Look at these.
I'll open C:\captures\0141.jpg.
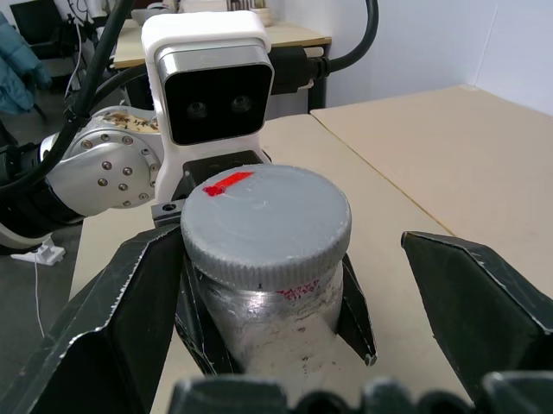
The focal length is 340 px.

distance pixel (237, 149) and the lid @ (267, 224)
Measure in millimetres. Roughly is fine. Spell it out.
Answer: Eighty millimetres.
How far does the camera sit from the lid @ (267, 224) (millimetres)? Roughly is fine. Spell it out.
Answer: Eighty-six millimetres.
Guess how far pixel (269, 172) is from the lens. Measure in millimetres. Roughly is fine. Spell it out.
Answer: One hundred ten millimetres.
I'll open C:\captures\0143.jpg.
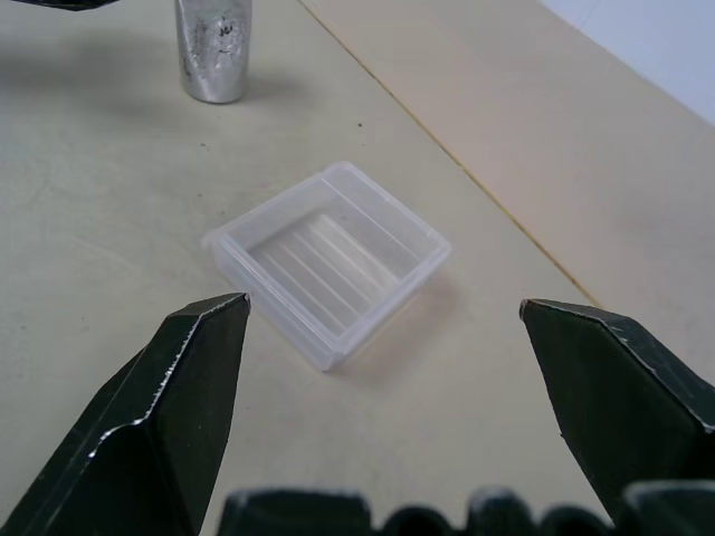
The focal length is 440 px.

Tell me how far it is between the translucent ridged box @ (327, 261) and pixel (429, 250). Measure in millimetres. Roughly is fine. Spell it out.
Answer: Sixty-three millimetres.
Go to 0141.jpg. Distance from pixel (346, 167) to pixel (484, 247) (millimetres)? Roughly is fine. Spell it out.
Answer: Four hundred nineteen millimetres.
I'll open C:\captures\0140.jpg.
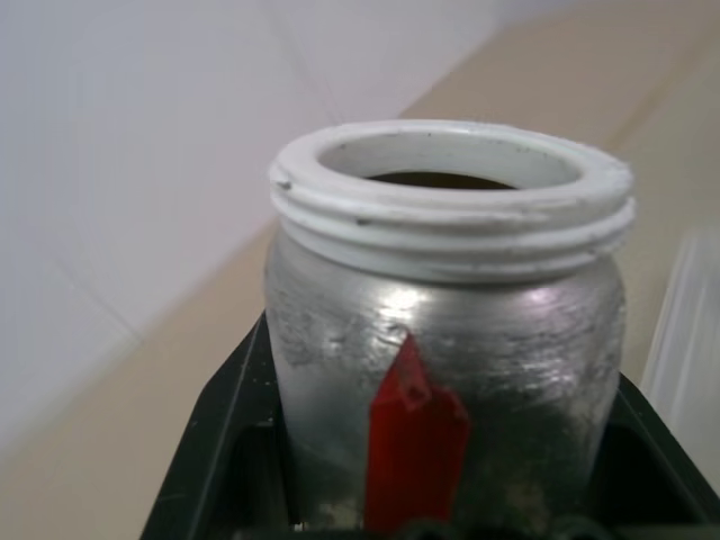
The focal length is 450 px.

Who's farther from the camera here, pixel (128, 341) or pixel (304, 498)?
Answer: Pixel (128, 341).
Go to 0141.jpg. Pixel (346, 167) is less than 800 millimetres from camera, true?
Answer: Yes.
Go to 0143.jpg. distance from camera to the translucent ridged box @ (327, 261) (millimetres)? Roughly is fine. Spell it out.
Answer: Two hundred seventy-one millimetres.
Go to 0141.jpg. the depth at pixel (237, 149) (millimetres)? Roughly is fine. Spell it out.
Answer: One hundred fifty-eight millimetres.
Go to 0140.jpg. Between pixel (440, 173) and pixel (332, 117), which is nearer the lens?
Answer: Pixel (440, 173).
